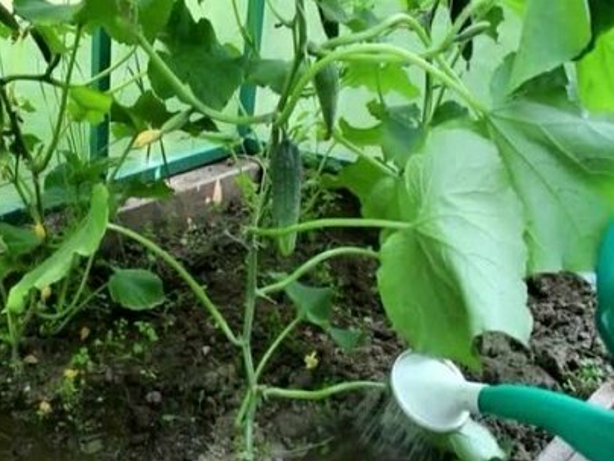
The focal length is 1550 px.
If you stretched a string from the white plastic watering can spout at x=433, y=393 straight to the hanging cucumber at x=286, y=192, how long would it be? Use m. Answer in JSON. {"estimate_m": 0.274}
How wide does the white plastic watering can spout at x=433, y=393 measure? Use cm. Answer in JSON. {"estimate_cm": 6.7}
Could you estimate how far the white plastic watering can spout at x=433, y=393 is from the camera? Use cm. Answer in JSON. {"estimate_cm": 150.7}
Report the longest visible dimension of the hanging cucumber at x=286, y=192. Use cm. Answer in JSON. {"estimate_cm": 10.3}
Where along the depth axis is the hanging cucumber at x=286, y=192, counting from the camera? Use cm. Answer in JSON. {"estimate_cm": 137.9}
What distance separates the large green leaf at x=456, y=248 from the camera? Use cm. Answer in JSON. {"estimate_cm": 119.3}
